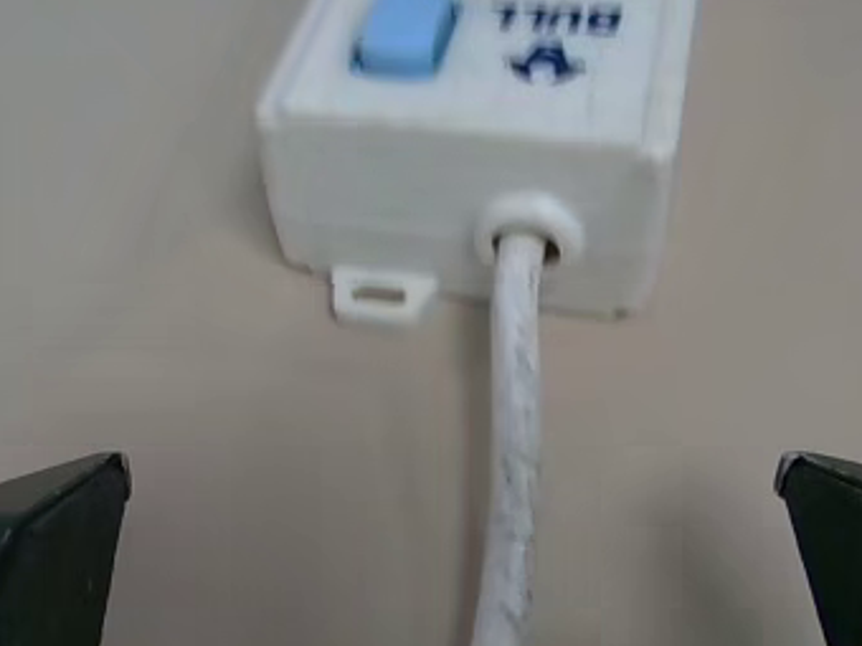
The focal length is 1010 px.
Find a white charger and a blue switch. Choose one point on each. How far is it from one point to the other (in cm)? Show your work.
White charger: pixel (477, 82), depth: about 13.1 cm
Blue switch: pixel (404, 36), depth: about 13.4 cm
Gap across the image: about 1.2 cm
Depth gap = 13.4 - 13.1 = 0.3 cm
Straight-line distance = sqrt(gap across the image^2 + depth gap^2) = sqrt(1.2^2 + 0.3^2) = 1.2 cm
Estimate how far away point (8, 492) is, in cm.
8.6
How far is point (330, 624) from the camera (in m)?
0.119
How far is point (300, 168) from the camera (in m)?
0.139
